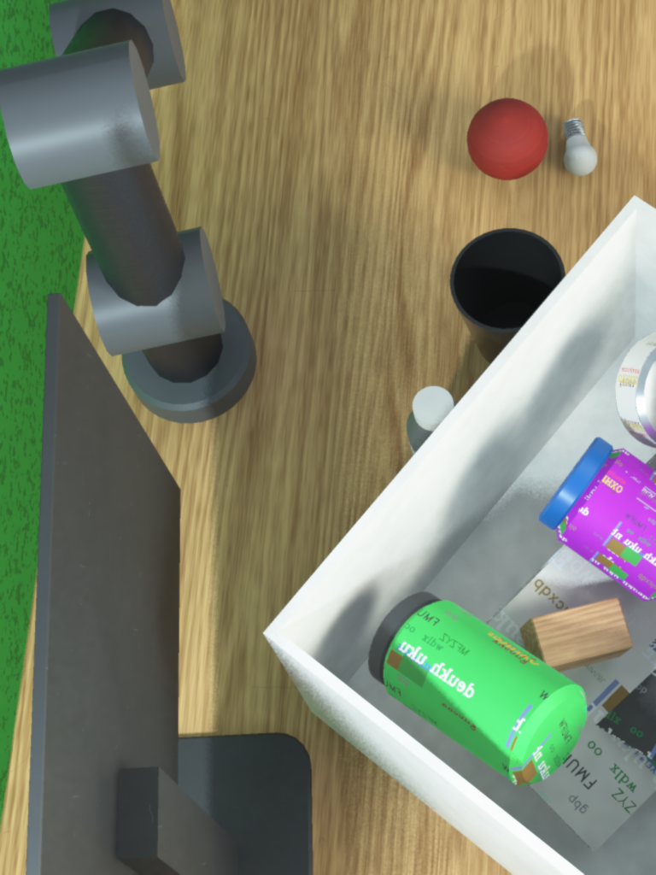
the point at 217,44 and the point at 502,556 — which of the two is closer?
the point at 502,556

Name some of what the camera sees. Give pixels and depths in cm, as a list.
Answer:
- block (578,635): 136.2 cm
- ball (507,138): 158.7 cm

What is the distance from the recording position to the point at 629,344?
5.157 feet

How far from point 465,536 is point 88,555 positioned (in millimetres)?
422

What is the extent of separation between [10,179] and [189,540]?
2.022 ft

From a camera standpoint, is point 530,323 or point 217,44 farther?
point 217,44

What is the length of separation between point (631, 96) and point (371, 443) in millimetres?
372

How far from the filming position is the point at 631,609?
141.0 cm

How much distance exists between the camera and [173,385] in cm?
157.9

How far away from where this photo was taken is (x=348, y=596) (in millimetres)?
1375

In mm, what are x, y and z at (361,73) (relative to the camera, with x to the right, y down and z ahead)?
(29, -313, 1701)

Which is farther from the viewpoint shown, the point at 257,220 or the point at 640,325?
the point at 257,220

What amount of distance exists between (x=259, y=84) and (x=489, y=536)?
0.462 m

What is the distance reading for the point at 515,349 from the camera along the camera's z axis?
1.348 meters

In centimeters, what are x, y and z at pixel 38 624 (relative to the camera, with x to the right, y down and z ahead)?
(-15.9, 10.3, 108.7)

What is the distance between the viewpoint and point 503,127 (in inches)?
62.50

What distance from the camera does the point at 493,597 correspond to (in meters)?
1.511

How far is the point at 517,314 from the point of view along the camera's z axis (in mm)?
1594
